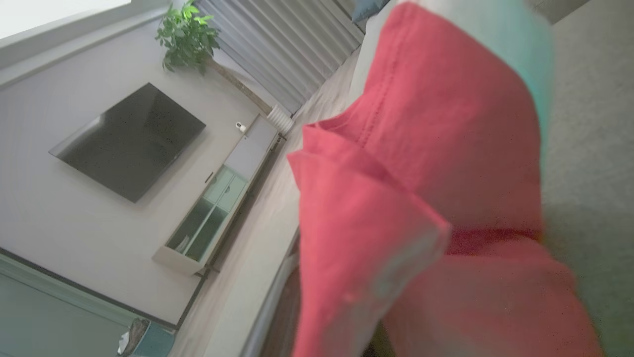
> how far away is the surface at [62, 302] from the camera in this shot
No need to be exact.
Estimated at 1.7 metres.
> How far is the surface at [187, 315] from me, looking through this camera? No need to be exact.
Its depth is about 2.1 metres.
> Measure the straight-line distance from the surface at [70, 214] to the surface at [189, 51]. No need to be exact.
Just about 2.2 metres.
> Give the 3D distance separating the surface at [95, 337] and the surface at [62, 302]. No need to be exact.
They're about 0.4 metres apart.
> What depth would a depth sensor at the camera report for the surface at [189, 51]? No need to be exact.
I'd estimate 2.9 metres.
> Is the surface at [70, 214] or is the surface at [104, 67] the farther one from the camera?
The surface at [104, 67] is the more distant one.
